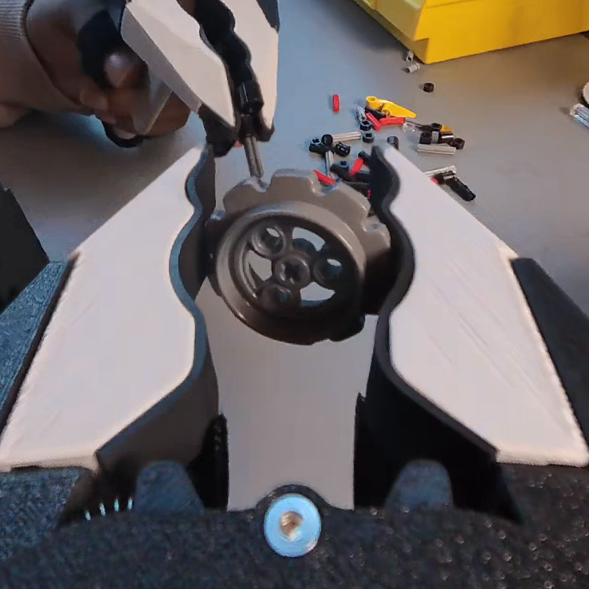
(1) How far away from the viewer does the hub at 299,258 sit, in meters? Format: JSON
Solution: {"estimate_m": 0.098}
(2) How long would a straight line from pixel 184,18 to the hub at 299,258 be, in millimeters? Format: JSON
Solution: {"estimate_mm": 130}
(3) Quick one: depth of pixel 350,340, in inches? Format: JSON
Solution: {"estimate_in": 9.0}
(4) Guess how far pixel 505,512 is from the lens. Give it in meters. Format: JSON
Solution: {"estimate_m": 0.066}
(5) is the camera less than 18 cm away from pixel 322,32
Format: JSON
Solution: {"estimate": false}
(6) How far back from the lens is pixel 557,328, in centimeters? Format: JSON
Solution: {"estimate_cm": 8.1}
